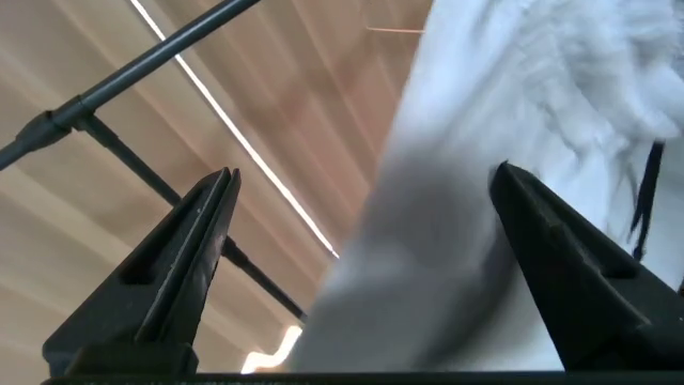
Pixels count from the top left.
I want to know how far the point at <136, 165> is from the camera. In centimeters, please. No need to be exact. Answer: 47 cm
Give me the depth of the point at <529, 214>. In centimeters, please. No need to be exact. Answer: 13 cm
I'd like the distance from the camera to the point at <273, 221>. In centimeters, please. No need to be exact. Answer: 100 cm
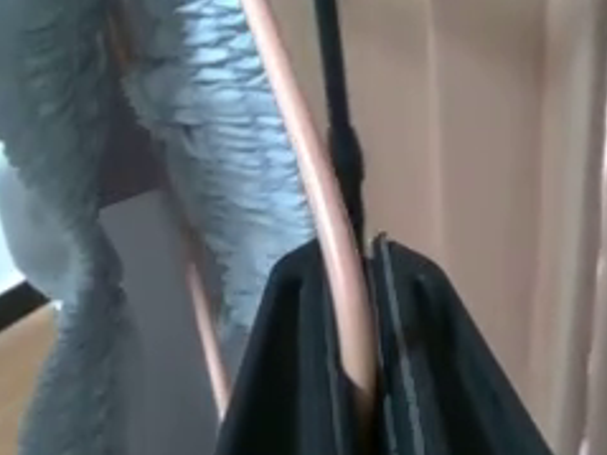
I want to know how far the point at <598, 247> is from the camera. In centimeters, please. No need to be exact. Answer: 86 cm
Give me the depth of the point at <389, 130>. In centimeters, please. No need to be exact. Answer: 102 cm
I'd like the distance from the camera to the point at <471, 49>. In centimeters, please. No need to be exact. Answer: 82 cm
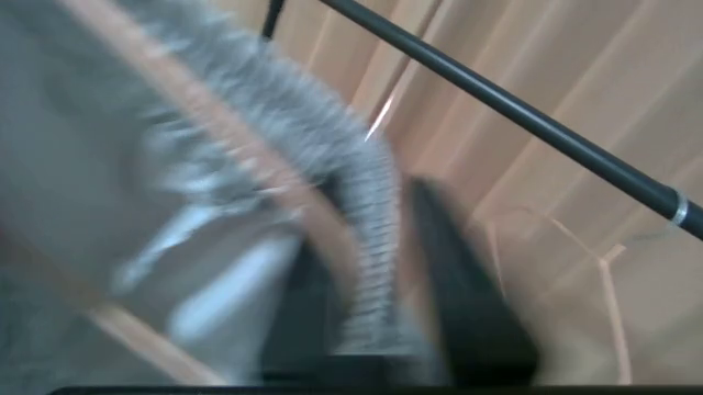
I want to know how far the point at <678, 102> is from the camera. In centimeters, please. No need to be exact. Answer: 46 cm
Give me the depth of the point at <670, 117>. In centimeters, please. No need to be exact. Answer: 47 cm
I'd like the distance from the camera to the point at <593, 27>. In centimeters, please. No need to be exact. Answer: 48 cm
